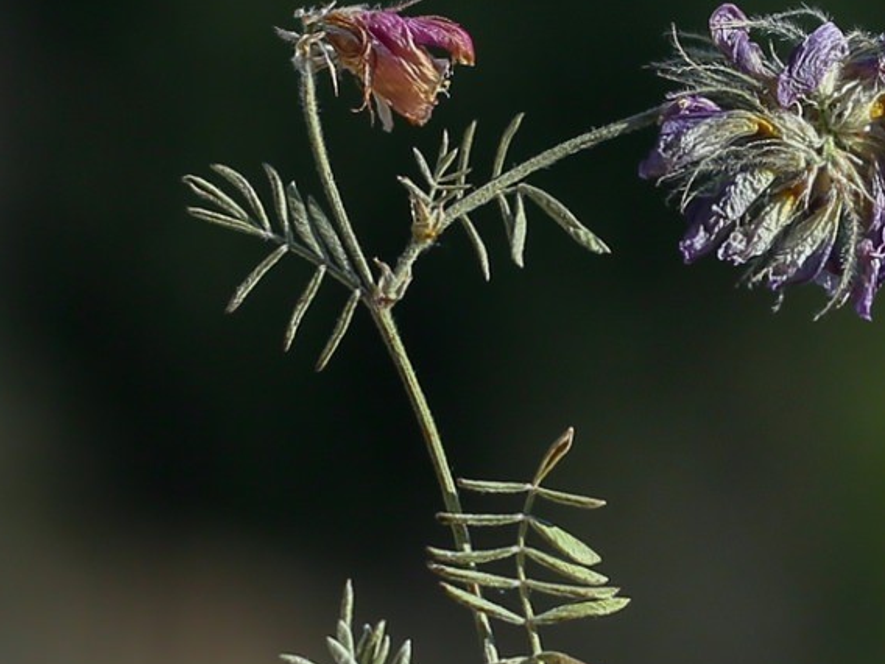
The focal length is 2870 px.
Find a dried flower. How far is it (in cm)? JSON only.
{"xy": [810, 148], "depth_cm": 18.8}
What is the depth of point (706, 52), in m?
0.193
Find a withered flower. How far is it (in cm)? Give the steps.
Position in the image: (385, 55)
Edges: (284, 31), (471, 66)
Size in pixels = sqrt((471 - 284)^2 + (66 - 31)^2) = 190 px
True size: about 1.3 cm
Distance = focal length * true size / size in pixels = 2870 * 1.3 / 190 = 19.6 cm
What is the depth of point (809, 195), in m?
0.190
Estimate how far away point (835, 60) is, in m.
0.187
